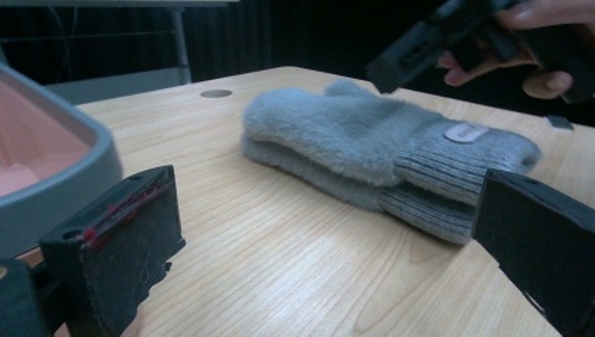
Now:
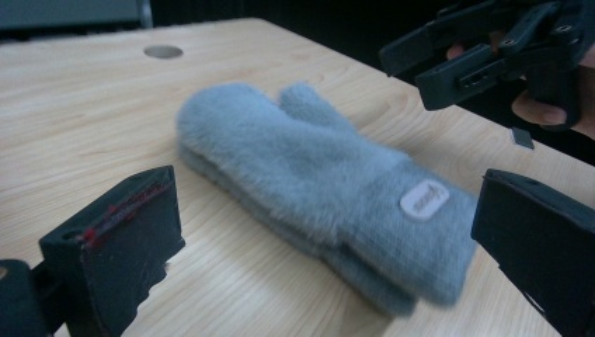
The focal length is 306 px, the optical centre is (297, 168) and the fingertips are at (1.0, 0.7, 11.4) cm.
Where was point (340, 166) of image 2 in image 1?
[387, 121]
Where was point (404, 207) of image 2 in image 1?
[449, 136]
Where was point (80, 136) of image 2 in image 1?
[162, 149]
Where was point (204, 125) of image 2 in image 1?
[268, 111]
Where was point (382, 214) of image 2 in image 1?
[430, 144]
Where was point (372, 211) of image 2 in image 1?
[421, 143]
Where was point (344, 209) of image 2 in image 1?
[397, 148]
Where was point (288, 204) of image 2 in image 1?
[347, 156]
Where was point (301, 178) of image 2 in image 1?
[355, 138]
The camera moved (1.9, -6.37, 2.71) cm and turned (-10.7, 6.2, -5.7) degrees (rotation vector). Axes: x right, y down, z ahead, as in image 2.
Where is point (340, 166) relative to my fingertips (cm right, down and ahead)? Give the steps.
In image 1: (387, 121)
Lens distortion: small
Corrected for the turn = (387, 121) rotated by (10.7, -6.2, 5.7) degrees = (362, 70)
Shift in y = 70 - 166 = -96 px
Pixels from centre = 70 - 168 = -98 px
Depth = (focal length × move down - pixels from centre × move ahead) / shift = (306 × (-6.37) - (-98) × 2.71) / (-96) = (-1949.22 - (-265.58)) / (-96) = -1683.64 / (-96) = 17.5 cm
Right of the camera = (x - centre x) × depth / focal length = (340 - 297) × 17.5 / 306 = 2.5 cm
Down from the camera = (y - centre y) × depth / focal length = (166 - 168) × 17.5 / 306 = -0.1 cm
Offset = (right, down, depth) - fingertips = (2.5, -0.1, 17.5) - (1.0, 0.7, 11.4) = (1.5, -0.8, 6.1) cm
Is that point where the fingertips would close? no
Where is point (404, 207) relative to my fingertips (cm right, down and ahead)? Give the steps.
In image 1: (449, 136)
Lens distortion: small
Corrected for the turn = (449, 136) rotated by (10.7, -6.2, 5.7) degrees = (419, 93)
Shift in y = 93 - 207 = -114 px
Pixels from centre = 93 - 168 = -75 px
Depth = (focal length × move down - pixels from centre × move ahead) / shift = (306 × (-6.37) - (-75) × 2.71) / (-114) = (-1949.22 - (-203.25)) / (-114) = -1745.97 / (-114) = 15.3 cm
Right of the camera = (x - centre x) × depth / focal length = (404 - 297) × 15.3 / 306 = 5.4 cm
Down from the camera = (y - centre y) × depth / focal length = (207 - 168) × 15.3 / 306 = 2.0 cm
Offset = (right, down, depth) - fingertips = (5.4, 2.0, 15.3) - (1.0, 0.7, 11.4) = (4.4, 1.3, 3.9) cm
Is that point where the fingertips would close? no
